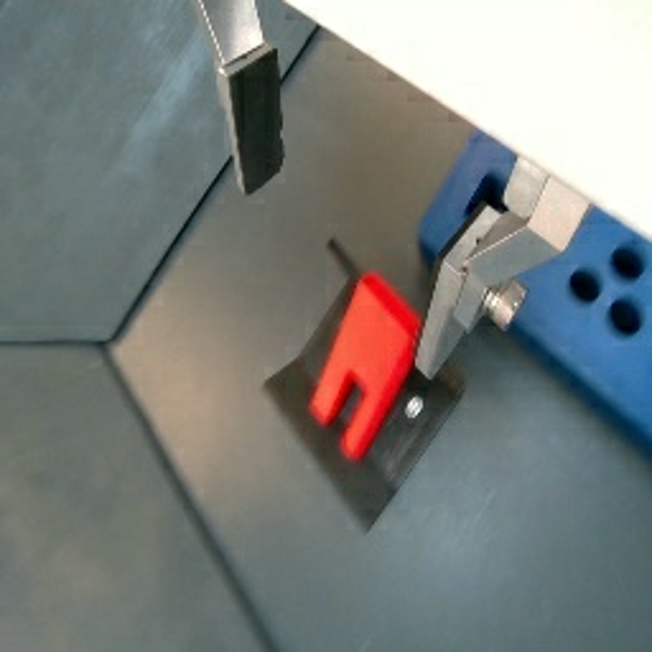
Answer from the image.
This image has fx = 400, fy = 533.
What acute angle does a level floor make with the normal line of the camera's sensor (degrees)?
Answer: 70 deg.
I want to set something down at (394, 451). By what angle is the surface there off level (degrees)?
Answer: 0 deg.
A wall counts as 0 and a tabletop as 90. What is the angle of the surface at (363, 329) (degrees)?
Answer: 53 deg.
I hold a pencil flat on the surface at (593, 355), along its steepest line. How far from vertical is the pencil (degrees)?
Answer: 90 deg.
